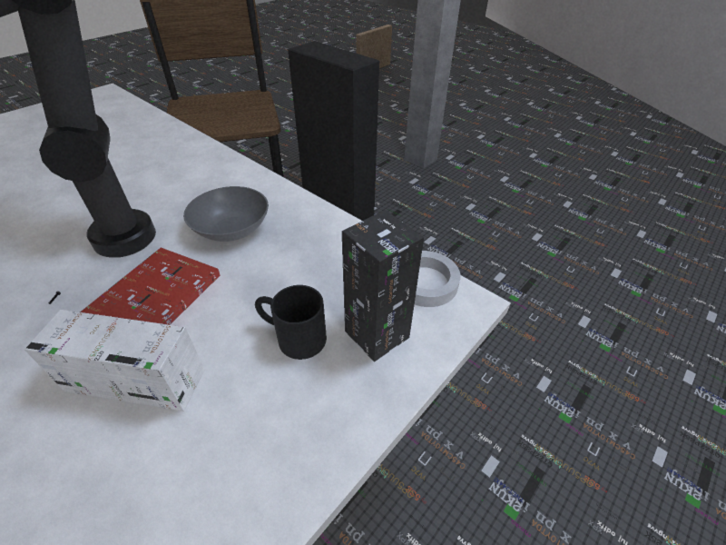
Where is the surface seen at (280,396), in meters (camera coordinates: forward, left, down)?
(0.549, 0.109, 0.164)

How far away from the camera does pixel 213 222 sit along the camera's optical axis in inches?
31.79

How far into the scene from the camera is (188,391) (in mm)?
536

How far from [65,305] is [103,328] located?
0.218m

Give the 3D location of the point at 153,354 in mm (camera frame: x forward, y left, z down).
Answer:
(479, 242, 95)

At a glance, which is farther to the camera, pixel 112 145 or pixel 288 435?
pixel 112 145

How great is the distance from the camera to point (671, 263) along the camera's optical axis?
69.08 inches

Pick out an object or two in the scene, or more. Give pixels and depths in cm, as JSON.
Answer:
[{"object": "bowl", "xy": [226, 213], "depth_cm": 82.5}, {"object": "book", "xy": [156, 289], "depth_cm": 66.3}, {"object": "box", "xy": [119, 359], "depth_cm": 47.5}, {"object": "mug", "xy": [297, 310], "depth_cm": 61.7}]

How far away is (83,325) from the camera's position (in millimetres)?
509

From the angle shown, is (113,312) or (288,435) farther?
(113,312)

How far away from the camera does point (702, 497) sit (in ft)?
3.612

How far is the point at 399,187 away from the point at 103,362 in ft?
6.011

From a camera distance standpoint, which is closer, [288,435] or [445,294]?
[288,435]

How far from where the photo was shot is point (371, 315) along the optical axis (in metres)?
0.527

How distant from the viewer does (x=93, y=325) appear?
0.509m

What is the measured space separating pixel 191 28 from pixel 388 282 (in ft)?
5.495

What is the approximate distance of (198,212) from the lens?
31.23 inches

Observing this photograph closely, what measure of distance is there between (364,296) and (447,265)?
231mm
